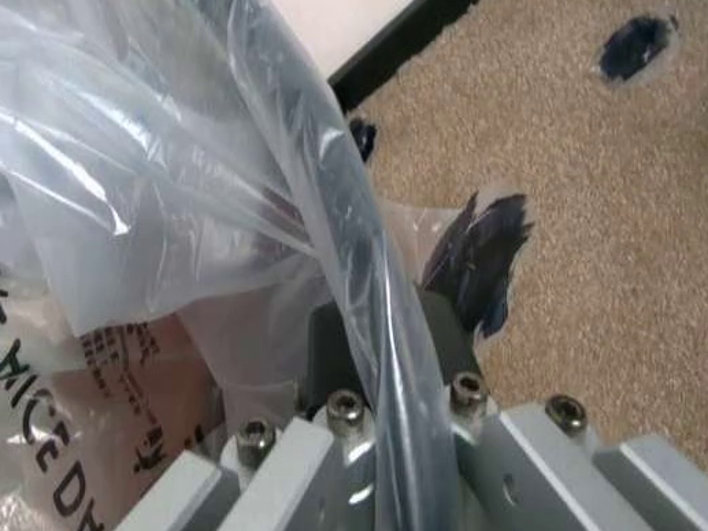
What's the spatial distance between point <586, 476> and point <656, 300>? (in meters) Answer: About 0.354 m
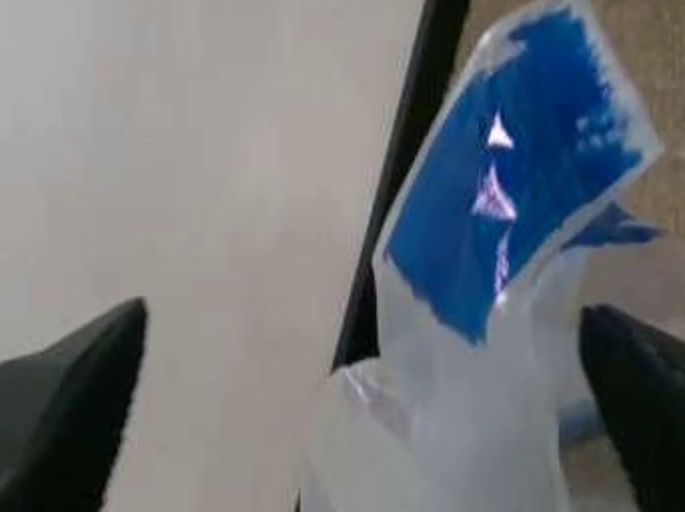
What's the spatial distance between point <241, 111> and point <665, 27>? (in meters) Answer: About 0.310 m
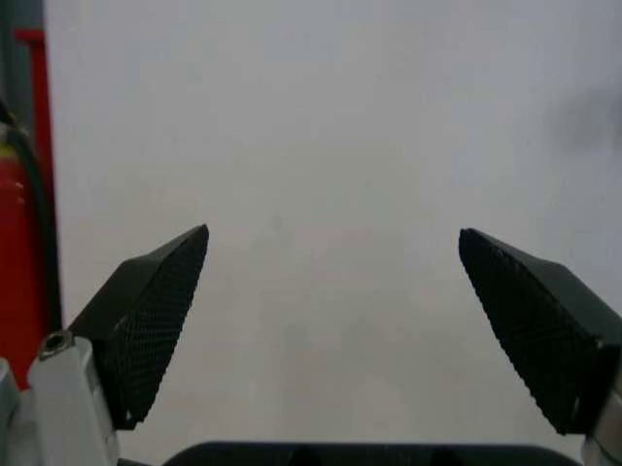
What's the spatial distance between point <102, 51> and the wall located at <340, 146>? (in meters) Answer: About 0.335 m
